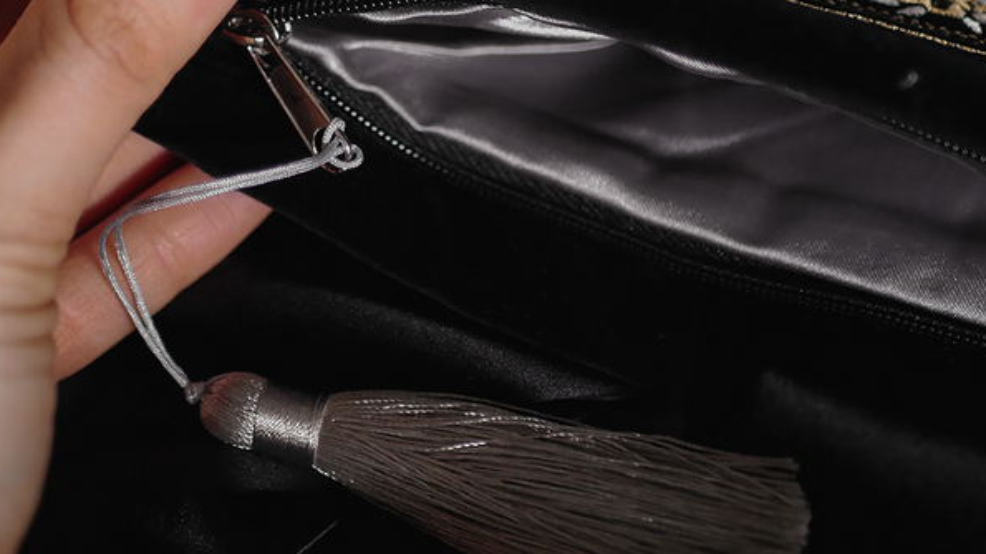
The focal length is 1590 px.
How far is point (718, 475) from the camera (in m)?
0.21
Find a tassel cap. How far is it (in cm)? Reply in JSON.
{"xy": [262, 417], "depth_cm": 21.5}
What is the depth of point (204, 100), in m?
0.23
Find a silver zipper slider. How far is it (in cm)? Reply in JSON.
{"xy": [280, 73], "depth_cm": 22.3}
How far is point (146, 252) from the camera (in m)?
0.23
